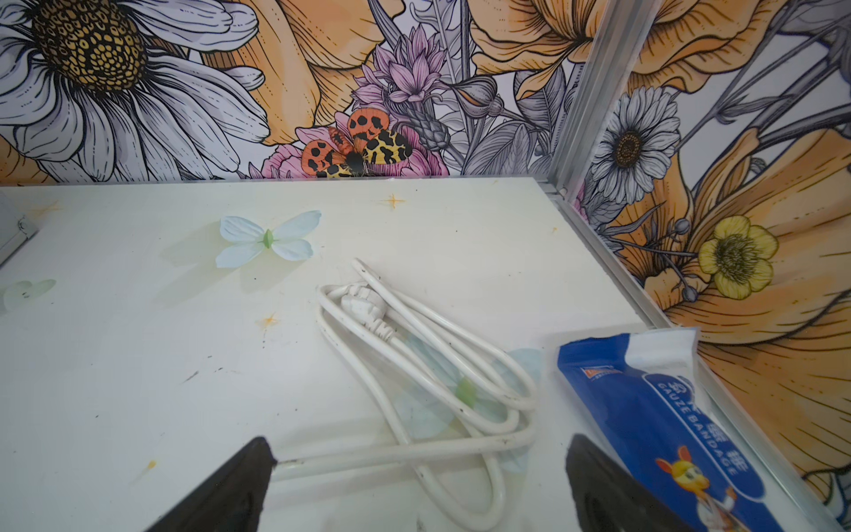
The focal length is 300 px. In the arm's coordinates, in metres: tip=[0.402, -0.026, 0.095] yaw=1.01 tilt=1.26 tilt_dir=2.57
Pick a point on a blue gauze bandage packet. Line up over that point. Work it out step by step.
Blue gauze bandage packet: at (668, 415)
Spot straight below the gripper: (414, 511)
Error right in the picture ≈ 0.140 m
Error up in the picture ≈ 0.037 m
Picture right, in the arm's axes = (cos(yaw), sin(yaw)) = (cos(1.01), sin(1.01)) = (0.532, 0.847)
Picture up, in the arm's axes = (-sin(yaw), cos(yaw)) = (-0.847, 0.532)
Move = error right * picture right + error up * picture up = 0.140 * (0.532, 0.847) + 0.037 * (-0.847, 0.532) = (0.043, 0.138) m
Goal = tip + move = (0.402, -0.026) + (0.043, 0.138) = (0.445, 0.112) m
Length of the move = sqrt(0.043^2 + 0.138^2) = 0.145 m
Lined up before moving (within 0.02 m)? 0.145 >= 0.02, so no
